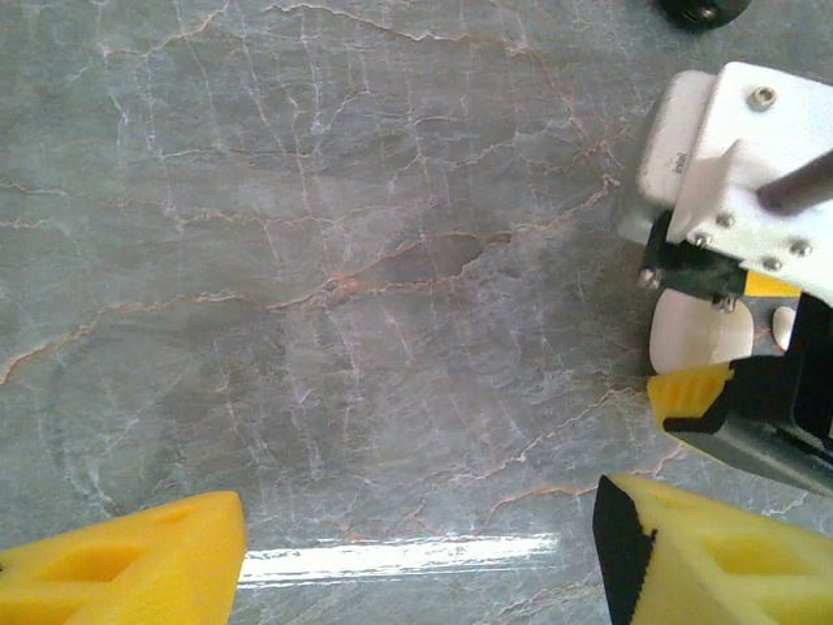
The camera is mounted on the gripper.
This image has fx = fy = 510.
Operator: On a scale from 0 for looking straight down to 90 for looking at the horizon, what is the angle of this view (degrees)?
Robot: 19
